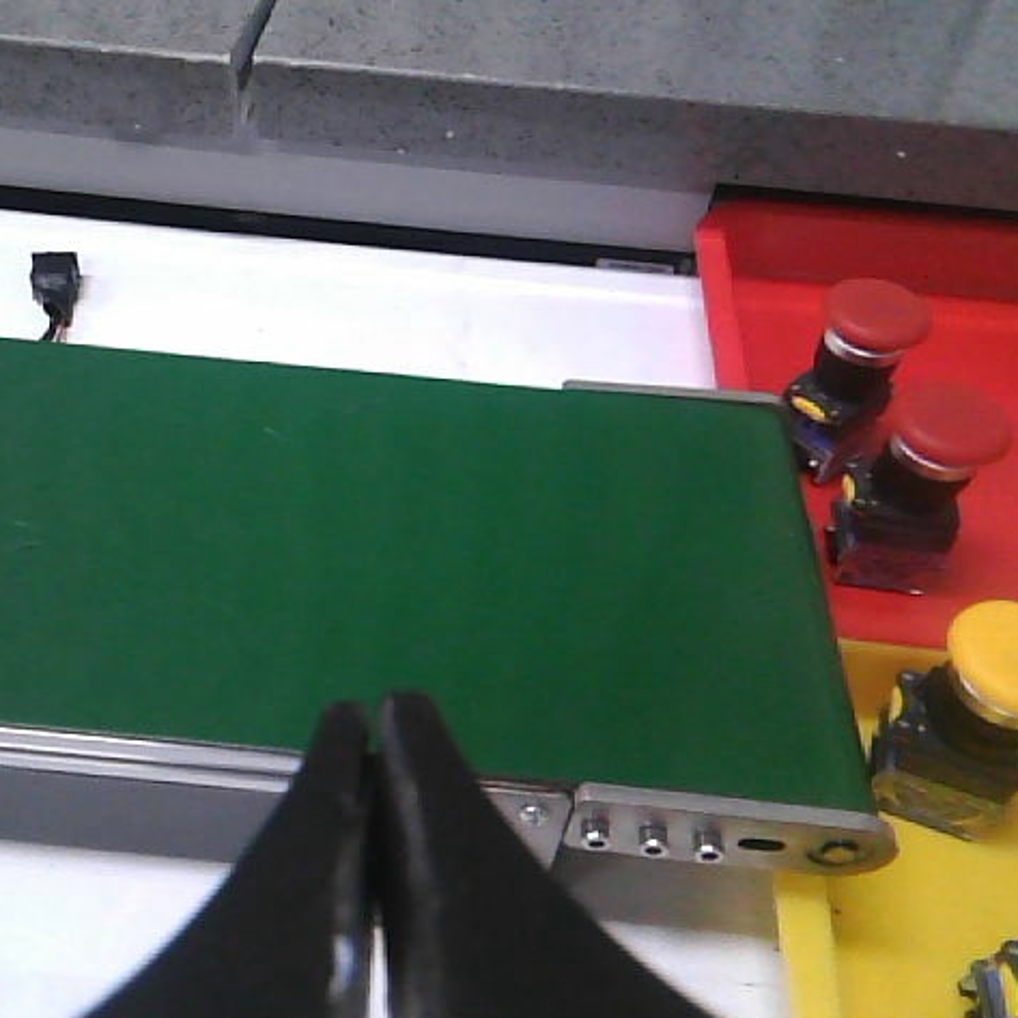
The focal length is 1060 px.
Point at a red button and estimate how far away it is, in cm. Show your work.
Pixel: (877, 313)
Endpoints: (827, 315), (928, 315)
Size in the image = 928 - 827 = 101 px
True size: about 3.5 cm
Depth = focal length * true size / size in the image = 1060 * 3.5 / 101 = 36.7 cm
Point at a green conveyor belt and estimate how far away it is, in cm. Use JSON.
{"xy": [16, 532], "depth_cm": 32.0}
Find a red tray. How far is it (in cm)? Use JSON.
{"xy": [991, 274], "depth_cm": 50.6}
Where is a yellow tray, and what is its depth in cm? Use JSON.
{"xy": [881, 945], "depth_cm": 31.1}
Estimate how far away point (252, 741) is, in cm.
27.6
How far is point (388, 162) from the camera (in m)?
0.509
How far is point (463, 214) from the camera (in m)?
0.533
